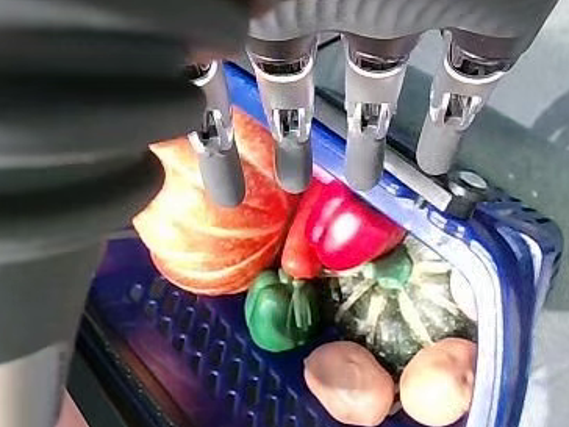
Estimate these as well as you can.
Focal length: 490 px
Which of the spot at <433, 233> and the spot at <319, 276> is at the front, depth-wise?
spot at <433, 233>
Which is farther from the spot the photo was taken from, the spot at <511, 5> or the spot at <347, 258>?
spot at <347, 258>
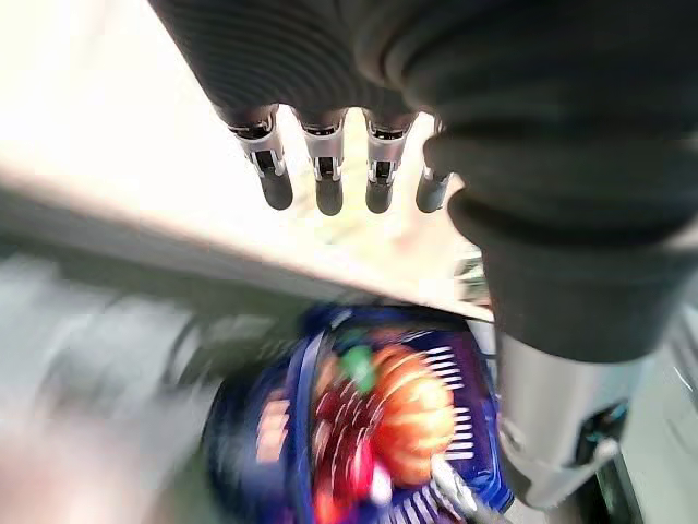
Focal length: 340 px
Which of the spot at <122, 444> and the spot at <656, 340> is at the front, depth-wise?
spot at <656, 340>
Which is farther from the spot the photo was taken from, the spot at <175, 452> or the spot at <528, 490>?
spot at <175, 452>
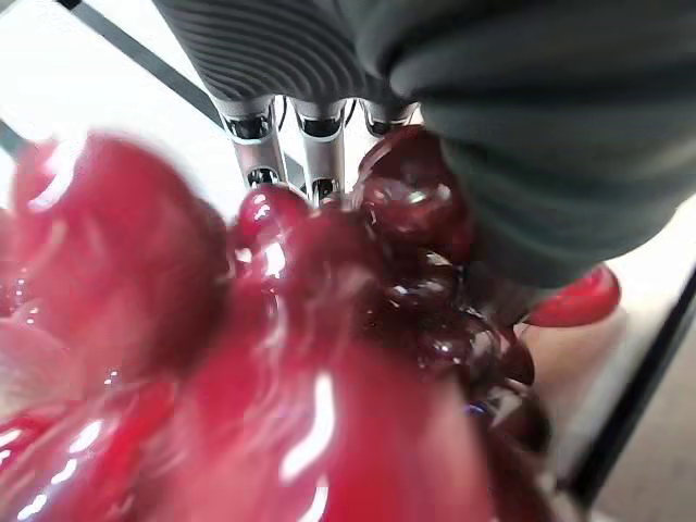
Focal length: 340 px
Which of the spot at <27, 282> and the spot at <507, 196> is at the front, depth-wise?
spot at <507, 196>
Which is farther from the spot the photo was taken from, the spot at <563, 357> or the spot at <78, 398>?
spot at <563, 357>
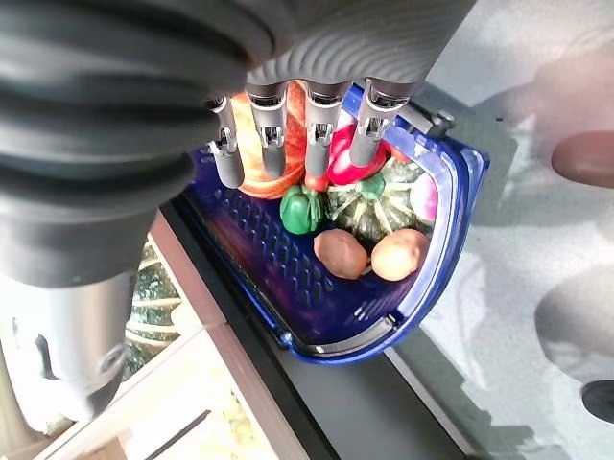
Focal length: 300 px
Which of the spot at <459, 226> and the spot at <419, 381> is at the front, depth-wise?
spot at <459, 226>
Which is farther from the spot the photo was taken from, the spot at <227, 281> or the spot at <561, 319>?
spot at <561, 319>
